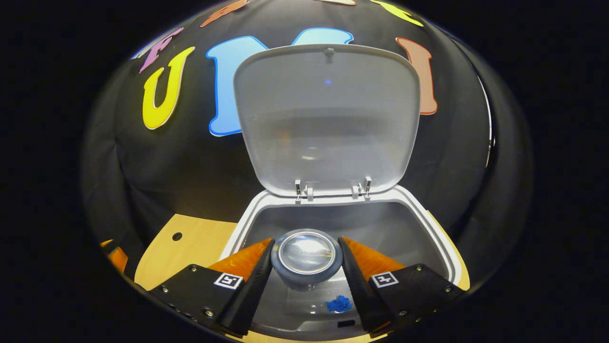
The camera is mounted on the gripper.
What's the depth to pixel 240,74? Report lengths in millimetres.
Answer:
approx. 107 mm
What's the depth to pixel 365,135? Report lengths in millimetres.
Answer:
approx. 146 mm
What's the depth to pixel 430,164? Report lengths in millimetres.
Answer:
approx. 379 mm
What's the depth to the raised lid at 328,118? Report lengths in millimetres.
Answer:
approx. 139 mm
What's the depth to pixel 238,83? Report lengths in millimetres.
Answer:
approx. 113 mm
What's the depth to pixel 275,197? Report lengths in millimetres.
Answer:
approx. 201 mm
